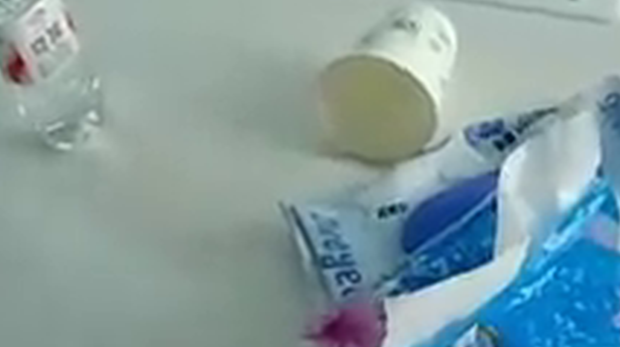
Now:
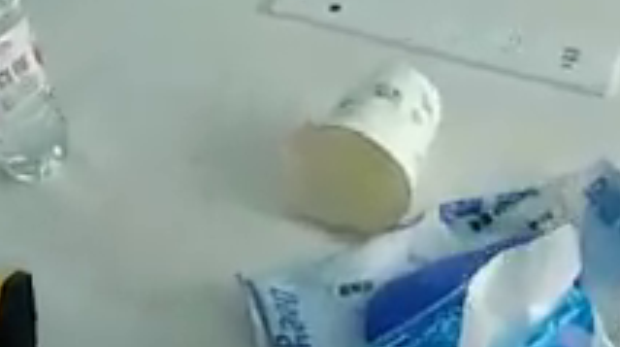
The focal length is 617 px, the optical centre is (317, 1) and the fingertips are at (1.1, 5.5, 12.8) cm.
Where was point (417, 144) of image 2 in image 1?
[439, 69]
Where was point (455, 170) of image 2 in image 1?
[476, 96]
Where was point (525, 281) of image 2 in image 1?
[551, 163]
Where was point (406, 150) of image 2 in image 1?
[429, 75]
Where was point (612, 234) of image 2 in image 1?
out of view
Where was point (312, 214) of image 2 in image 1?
[344, 147]
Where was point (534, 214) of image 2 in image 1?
[553, 119]
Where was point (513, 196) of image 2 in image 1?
[533, 115]
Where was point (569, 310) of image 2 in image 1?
[594, 198]
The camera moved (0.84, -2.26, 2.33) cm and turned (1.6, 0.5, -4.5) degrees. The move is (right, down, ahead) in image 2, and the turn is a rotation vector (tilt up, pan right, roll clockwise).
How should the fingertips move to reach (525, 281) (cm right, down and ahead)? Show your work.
In image 1: (551, 163)
Lens distortion: too large to triangulate
Estimated depth ≈ 19.2 cm
Right of the camera ≈ 7.3 cm
Down from the camera ≈ 9.8 cm
Offset = (right, down, depth) - fingertips = (7.3, 9.8, 19.2) - (1.1, 5.5, 12.8) = (6.2, 4.3, 6.4) cm
If I closed now, would that point be between the fingertips? no
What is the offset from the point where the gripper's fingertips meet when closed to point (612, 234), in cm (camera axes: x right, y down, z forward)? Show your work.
In image 1: out of view, so can't triangulate
Estimated depth ≈ 28.0 cm
Right of the camera ≈ 15.4 cm
Down from the camera ≈ 12.2 cm
Offset = (right, down, depth) - fingertips = (15.4, 12.2, 28.0) - (1.1, 5.5, 12.8) = (14.3, 6.7, 15.2) cm
If I closed now, would that point be between the fingertips? no
